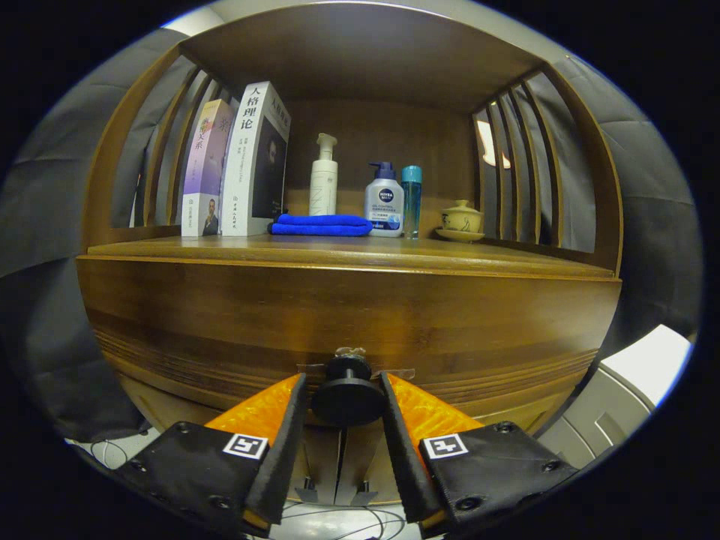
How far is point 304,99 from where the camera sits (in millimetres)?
411

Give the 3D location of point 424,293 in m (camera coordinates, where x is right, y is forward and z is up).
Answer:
(0.039, 0.146, -0.016)

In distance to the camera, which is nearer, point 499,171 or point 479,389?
point 479,389

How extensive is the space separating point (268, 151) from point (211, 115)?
0.12 metres

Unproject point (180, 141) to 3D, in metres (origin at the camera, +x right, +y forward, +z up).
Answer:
(-0.262, 0.241, 0.226)

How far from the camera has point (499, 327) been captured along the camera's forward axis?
15.3 centimetres

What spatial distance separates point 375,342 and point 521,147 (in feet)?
1.42

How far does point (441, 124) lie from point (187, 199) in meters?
0.52

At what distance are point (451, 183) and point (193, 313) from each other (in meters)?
0.51

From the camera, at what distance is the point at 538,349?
15.7 centimetres

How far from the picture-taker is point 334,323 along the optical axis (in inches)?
5.75

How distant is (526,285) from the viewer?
147mm

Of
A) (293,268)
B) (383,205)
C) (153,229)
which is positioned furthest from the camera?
(383,205)

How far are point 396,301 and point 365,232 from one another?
0.20 metres

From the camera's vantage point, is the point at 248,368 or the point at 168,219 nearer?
the point at 248,368

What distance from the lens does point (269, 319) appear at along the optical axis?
0.472ft

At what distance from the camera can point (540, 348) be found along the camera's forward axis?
6.17 inches

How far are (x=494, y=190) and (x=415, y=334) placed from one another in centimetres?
42.0

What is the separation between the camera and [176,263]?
13.4cm

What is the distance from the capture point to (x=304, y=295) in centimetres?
14.3

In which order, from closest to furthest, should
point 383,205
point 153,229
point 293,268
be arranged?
point 293,268 < point 153,229 < point 383,205

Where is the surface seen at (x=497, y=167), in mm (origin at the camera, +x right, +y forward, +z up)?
(263, 377, 225)
